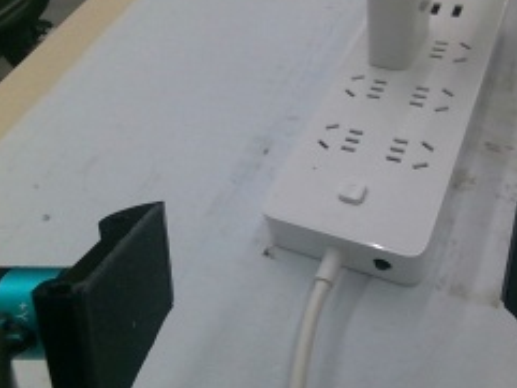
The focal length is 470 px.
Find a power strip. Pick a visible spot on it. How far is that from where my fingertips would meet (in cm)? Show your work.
Where the fingertips would meet: pixel (335, 255), depth ≈ 11.4 cm
Power strip: pixel (363, 181), depth ≈ 23.8 cm
Forward = object depth - fingertip depth = 23.8 - 11.4 = 12.4 cm
Right of the fingertips ≈ 2.5 cm
Down from the fingertips ≈ -3.0 cm
Total distance = √(forward² + right² + down²) = √(12.4² + 2.5² + (-3.0)²) = 13.0 cm
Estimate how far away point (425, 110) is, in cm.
25.8
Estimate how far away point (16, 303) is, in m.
0.078
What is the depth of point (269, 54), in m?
0.355
